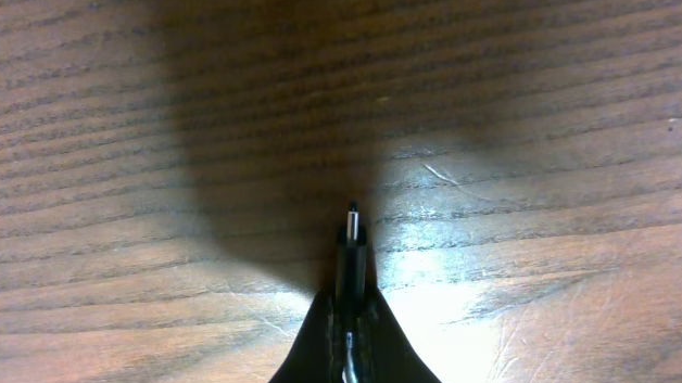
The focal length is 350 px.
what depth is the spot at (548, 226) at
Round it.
approximately 8 centimetres
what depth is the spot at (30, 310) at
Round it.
approximately 10 centimetres
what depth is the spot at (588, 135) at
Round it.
approximately 7 centimetres
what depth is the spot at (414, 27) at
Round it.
approximately 6 centimetres
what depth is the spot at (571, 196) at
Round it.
approximately 8 centimetres
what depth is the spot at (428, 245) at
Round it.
approximately 9 centimetres
